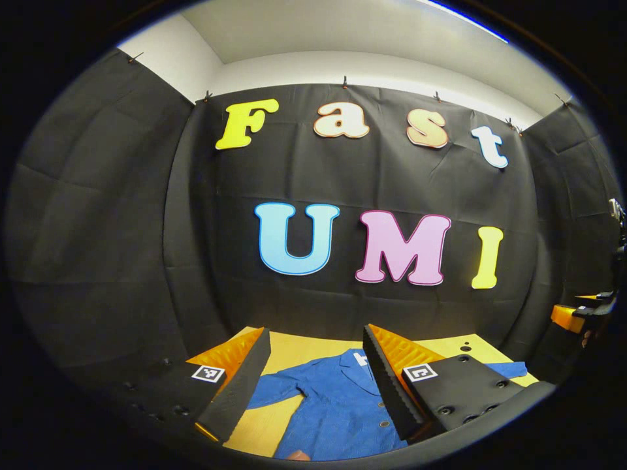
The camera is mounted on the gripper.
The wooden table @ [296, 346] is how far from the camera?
~73.1 cm
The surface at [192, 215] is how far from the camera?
~85.8 cm
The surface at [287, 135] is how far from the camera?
~80.8 cm
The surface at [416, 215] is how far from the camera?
~72.9 cm
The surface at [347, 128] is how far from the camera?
~78.0 cm
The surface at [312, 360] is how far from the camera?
~63.2 cm
